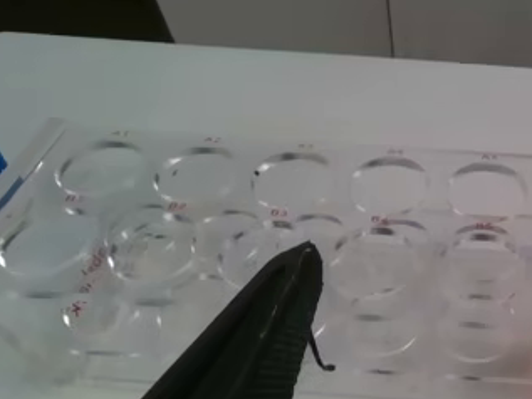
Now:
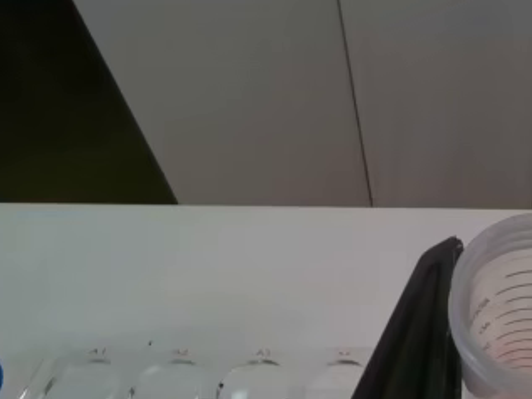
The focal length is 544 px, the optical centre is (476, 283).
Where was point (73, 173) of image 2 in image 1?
hidden
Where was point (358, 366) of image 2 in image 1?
[415, 165]
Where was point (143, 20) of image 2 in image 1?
out of view
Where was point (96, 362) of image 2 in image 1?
[119, 144]
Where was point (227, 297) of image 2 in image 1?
[258, 134]
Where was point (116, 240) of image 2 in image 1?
[139, 75]
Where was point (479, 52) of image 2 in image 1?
out of view
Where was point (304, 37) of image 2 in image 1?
out of view
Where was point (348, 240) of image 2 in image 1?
[389, 88]
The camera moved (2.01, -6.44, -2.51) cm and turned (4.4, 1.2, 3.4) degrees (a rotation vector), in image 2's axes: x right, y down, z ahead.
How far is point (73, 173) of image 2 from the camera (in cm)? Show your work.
Same point in image 1: hidden, so can't triangulate
Estimated depth ~ 161.7 cm
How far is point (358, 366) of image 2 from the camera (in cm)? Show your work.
Same point in image 1: (415, 165)
Lens distortion: small
Corrected for the turn = (415, 165) rotated by (-4.4, -1.2, -3.4) degrees = (399, 212)
Parallax in y = 212 - 366 = -154 px
Pixels from centre = 212 - 283 = -71 px
Depth = (focal length * move down - pixels from centre * move ahead) / parallax = (544 * (-6.44) - (-71) * (-2.51)) / (-154) = (-3503.36 - 178.21) / (-154) = -3681.57 / (-154) = 23.9 cm
